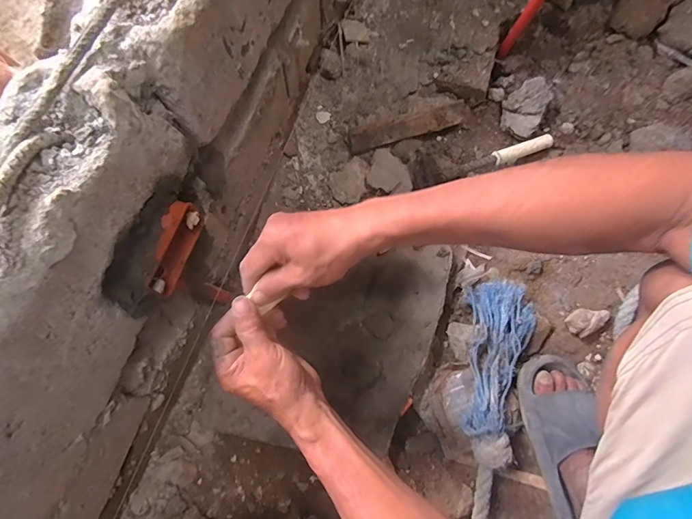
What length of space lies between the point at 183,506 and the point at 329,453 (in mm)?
366

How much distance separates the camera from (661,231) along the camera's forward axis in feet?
1.011

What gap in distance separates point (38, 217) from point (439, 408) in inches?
22.95

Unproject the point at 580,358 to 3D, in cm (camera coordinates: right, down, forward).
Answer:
(39.6, 16.6, 68.7)

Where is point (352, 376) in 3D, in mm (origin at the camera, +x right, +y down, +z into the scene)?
(11, 185, 644)

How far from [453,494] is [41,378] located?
57.3 centimetres

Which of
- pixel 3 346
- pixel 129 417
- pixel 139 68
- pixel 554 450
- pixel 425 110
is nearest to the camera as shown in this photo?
pixel 3 346

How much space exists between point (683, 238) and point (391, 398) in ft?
1.502

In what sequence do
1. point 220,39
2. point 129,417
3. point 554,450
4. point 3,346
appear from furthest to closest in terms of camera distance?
point 554,450, point 129,417, point 220,39, point 3,346

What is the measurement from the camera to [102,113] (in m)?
0.332

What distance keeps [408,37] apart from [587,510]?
79.2 cm

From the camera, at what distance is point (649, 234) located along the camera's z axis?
314mm

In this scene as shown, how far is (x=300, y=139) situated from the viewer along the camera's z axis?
771mm

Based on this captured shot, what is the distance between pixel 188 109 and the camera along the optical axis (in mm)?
411

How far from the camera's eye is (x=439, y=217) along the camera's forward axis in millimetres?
354

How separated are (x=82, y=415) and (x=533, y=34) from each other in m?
1.033

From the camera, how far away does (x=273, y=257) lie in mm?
378

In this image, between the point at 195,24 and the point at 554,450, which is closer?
the point at 195,24

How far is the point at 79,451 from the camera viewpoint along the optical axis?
1.378 feet

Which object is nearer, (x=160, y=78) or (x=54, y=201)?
(x=54, y=201)

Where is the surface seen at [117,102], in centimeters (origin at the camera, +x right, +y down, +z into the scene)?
(-18.5, -12.7, 33.1)

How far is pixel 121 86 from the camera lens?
1.145 ft

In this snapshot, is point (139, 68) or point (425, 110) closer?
point (139, 68)
